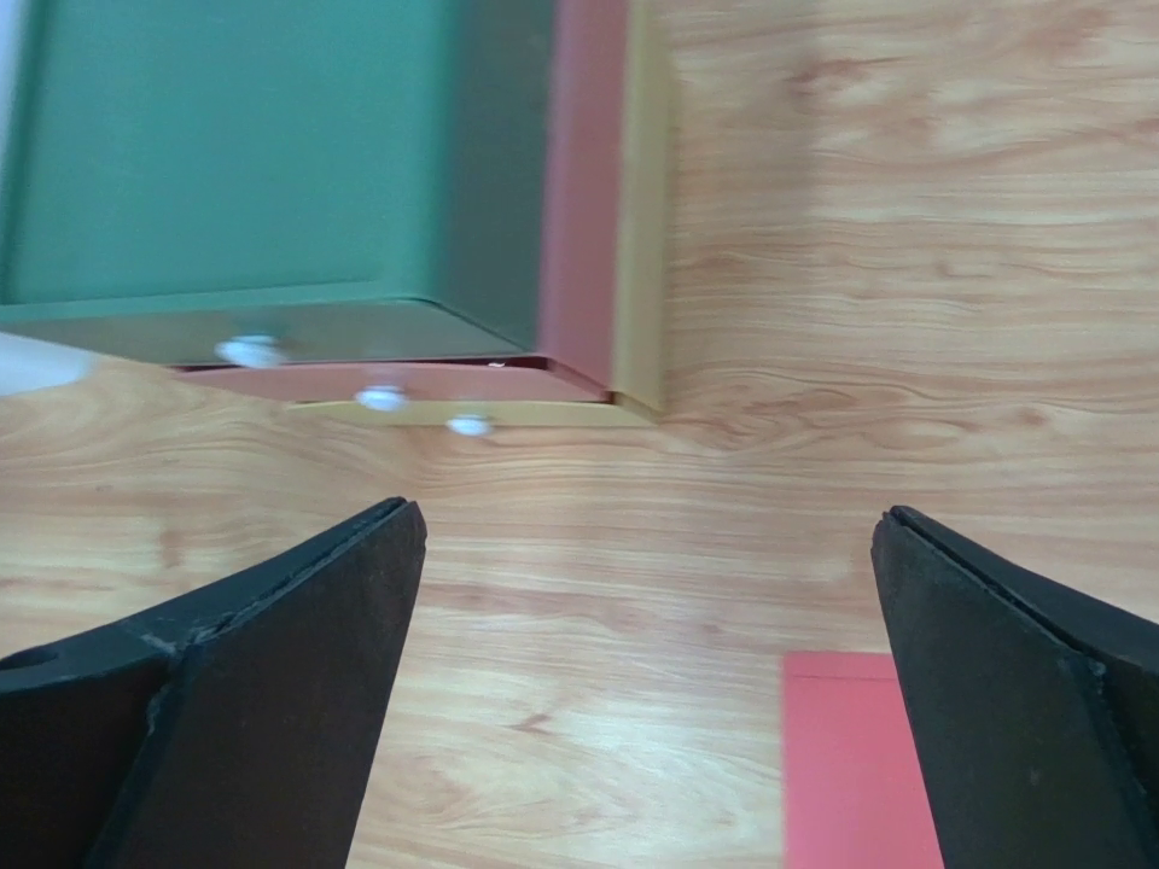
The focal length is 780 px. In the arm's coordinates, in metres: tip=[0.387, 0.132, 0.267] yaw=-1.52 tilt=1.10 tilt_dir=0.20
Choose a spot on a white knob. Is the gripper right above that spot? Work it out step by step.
White knob: at (250, 351)
Spot straight below the gripper: (797, 560)
Offset right in the image ≈ -0.165 m
Offset up in the image ≈ 0.069 m
Image right, in the arm's axes = (cos(yaw), sin(yaw)) = (cos(-1.52), sin(-1.52)) = (0.051, -0.999)
Image up, in the arm's axes = (-sin(yaw), cos(yaw)) = (0.999, 0.051)
Move = offset right * image right + offset up * image up = -0.165 * (0.051, -0.999) + 0.069 * (0.999, 0.051) = (0.061, 0.168) m
Goal = tip + move = (0.387, 0.132) + (0.061, 0.168) = (0.448, 0.300) m
Length of the move = sqrt(0.061^2 + 0.168^2) = 0.179 m
Lined up (within 0.02 m)? 0.179 >= 0.02, so no
